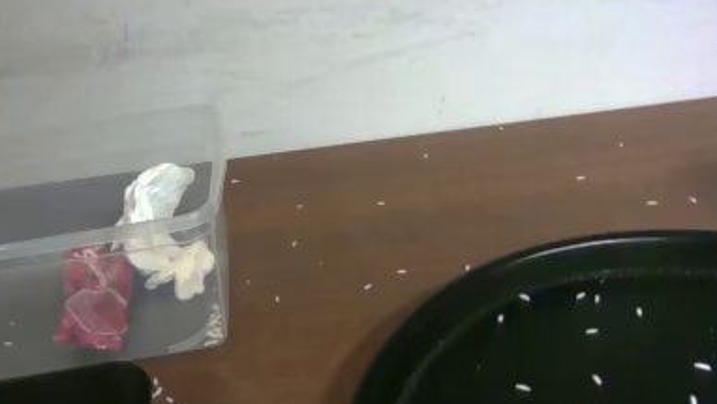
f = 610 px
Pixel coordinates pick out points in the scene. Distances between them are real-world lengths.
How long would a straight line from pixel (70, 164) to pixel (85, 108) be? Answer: about 6.6 centimetres
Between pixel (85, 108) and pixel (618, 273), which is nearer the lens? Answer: pixel (618, 273)
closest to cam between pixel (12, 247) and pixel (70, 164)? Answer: pixel (12, 247)
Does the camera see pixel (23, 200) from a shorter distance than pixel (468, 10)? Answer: yes
